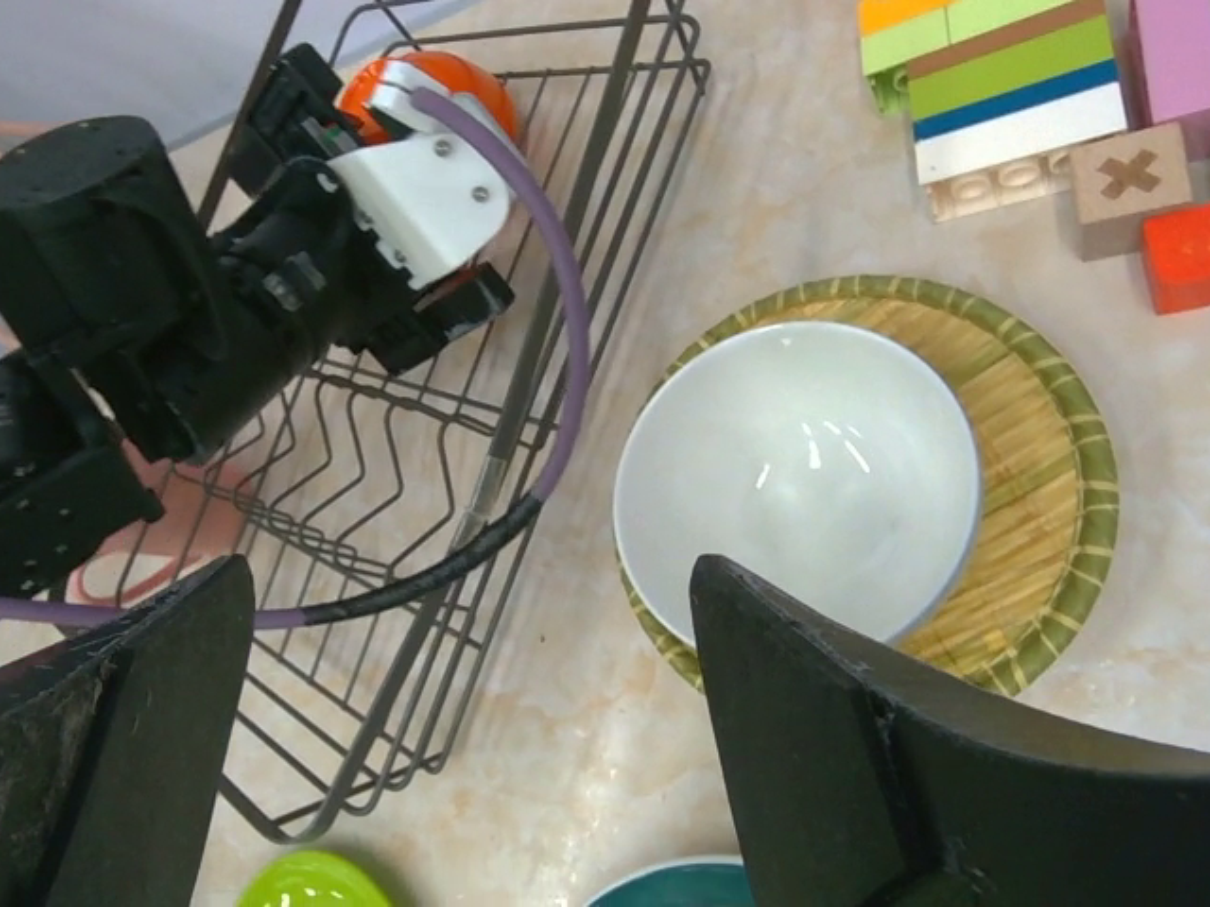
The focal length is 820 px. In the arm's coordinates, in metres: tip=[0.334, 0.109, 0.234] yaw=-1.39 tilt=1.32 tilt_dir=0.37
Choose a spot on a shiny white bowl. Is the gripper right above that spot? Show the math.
Shiny white bowl: at (798, 473)
Where the gripper would land: (813, 689)
Gap right in the picture ~ 0.012 m
Gap up in the picture ~ 0.079 m
Picture right, in the arm's axes = (cos(yaw), sin(yaw)) = (cos(-1.39), sin(-1.39)) = (0.180, -0.984)
Picture up, in the arm's axes = (-sin(yaw), cos(yaw)) = (0.984, 0.180)
Move = gap right * picture right + gap up * picture up = 0.012 * (0.180, -0.984) + 0.079 * (0.984, 0.180) = (0.080, 0.002) m
Target = tip + move = (0.334, 0.109) + (0.080, 0.002) = (0.414, 0.111) m
Length of the move = sqrt(0.080**2 + 0.002**2) = 0.080 m
Lined up (within 0.02 m)? 0.080 >= 0.02, so no
